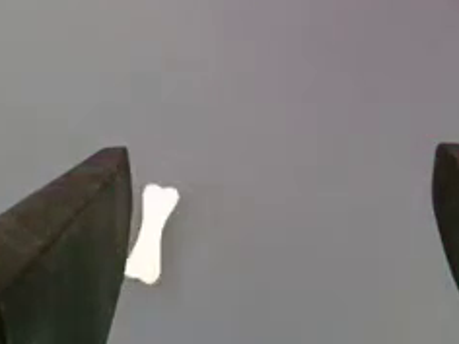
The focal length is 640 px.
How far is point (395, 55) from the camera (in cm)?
19.9
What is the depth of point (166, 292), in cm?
16.5
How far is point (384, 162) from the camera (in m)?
0.19
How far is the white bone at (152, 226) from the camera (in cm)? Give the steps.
Actual size ~ 2.4 cm
Edges: (139, 280), (162, 188)
Apparent size = sqrt((162 - 139)**2 + (280 - 188)**2) = 95 px
Distance = focal length * actual size / apparent size = 640 * 2.4 / 95 = 16.2 cm
